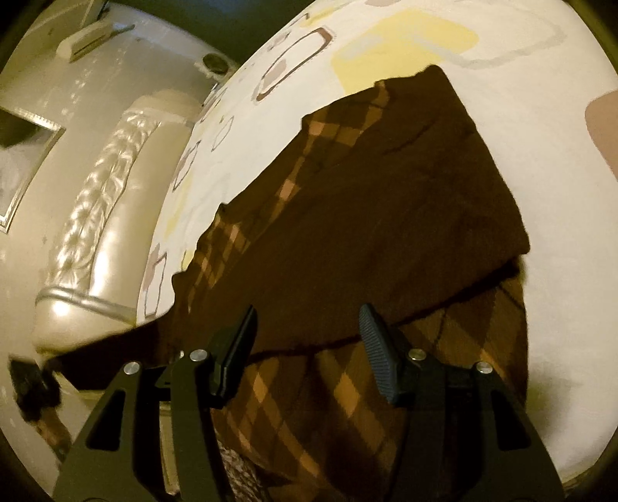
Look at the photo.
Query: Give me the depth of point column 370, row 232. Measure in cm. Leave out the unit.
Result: 15.3
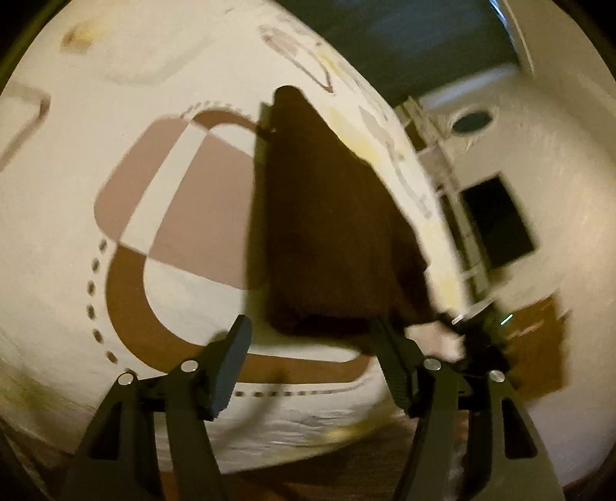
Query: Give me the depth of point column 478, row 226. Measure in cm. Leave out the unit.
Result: 162.2
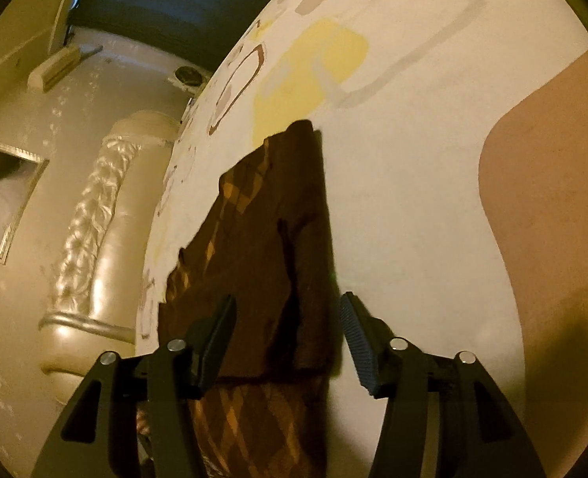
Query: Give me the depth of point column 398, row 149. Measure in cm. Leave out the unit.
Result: 11.5
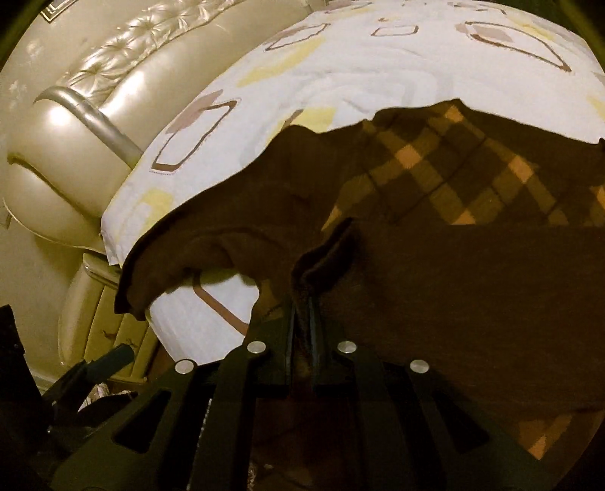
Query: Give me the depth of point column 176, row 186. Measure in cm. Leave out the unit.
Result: 34.4
